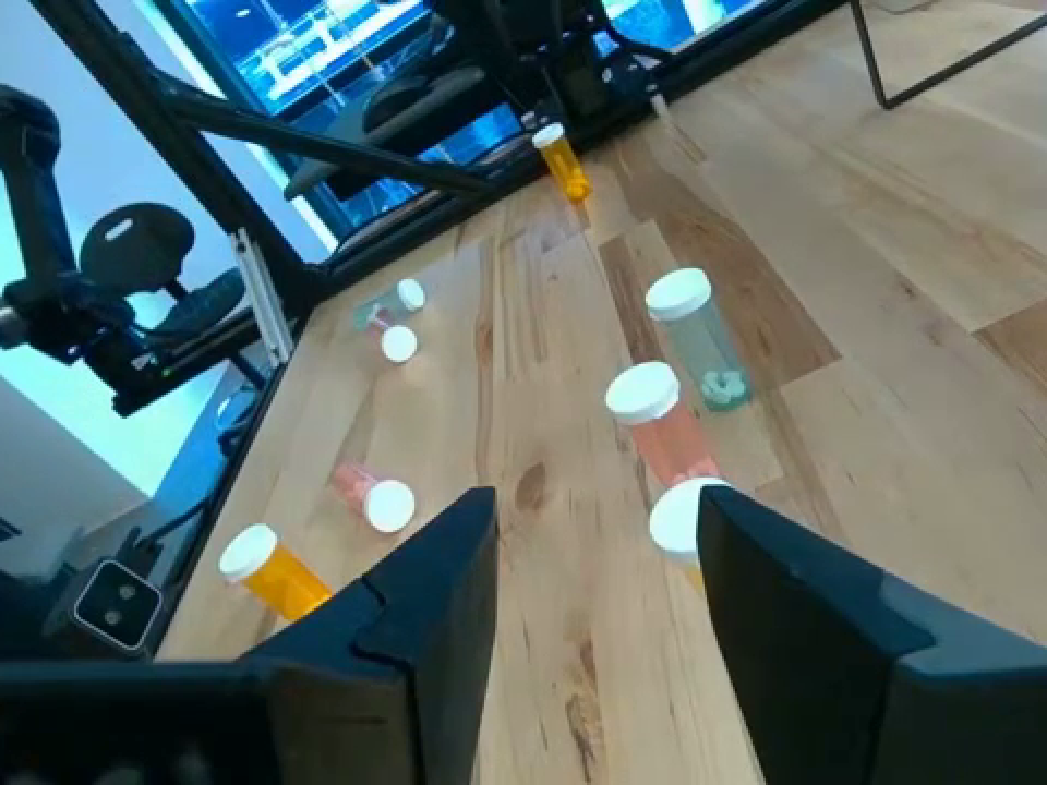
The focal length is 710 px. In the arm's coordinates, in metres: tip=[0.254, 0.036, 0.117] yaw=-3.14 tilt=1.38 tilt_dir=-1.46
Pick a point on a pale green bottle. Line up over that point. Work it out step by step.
Pale green bottle: pixel (696, 345)
Spot straight below the gripper: below the image
Gap right in the image ≈ 0.012 m
Gap up in the image ≈ 0.176 m
Image right, in the arm's axes = (cos(yaw), sin(yaw)) = (cos(-3.14), sin(-3.14)) = (-1.000, -0.002)
Image up, in the arm's axes = (-sin(yaw), cos(yaw)) = (0.002, -1.000)
Move = gap right · image right + gap up · image up = 0.012 · (-1.000, -0.002) + 0.176 · (0.002, -1.000) = (-0.012, -0.176) m
Target = tip + move = (0.254, 0.036) + (-0.012, -0.176) = (0.242, -0.140) m
Distance to move = √((-0.012)² + (-0.176)²) = 0.176 m
Lined up already (within 0.02 m)? 0.176 ≥ 0.02, so no
